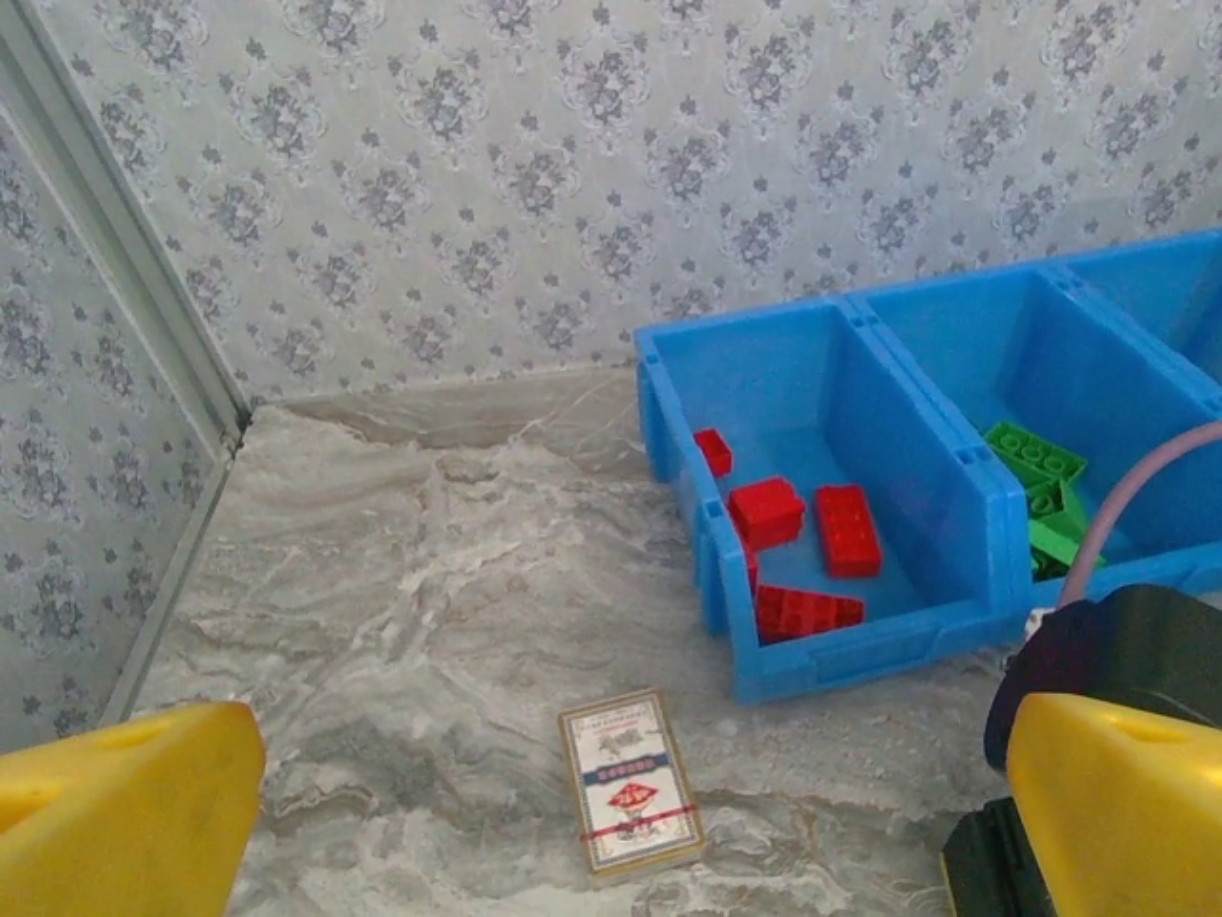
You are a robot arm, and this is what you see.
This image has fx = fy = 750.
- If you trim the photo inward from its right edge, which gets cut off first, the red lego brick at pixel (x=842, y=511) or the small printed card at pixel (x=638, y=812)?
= the red lego brick
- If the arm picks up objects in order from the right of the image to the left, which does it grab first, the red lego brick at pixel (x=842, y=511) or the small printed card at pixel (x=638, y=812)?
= the red lego brick
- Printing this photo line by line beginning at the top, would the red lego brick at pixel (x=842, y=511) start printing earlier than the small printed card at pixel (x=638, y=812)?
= yes
